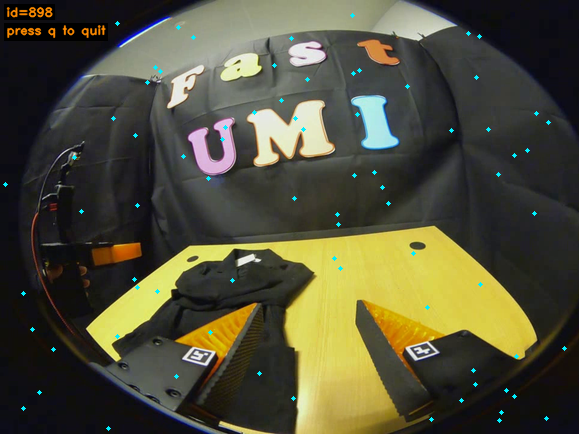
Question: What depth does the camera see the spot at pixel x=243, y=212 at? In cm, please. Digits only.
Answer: 97.6

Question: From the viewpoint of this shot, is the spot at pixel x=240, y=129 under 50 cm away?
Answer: no

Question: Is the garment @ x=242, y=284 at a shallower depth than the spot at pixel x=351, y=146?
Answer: yes

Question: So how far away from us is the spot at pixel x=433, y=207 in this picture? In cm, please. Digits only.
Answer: 76.0

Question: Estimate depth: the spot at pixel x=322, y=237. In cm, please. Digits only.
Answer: 92.3

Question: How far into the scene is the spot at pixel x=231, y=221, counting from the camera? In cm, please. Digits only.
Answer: 100.6

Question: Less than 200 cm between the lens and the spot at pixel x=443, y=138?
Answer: yes

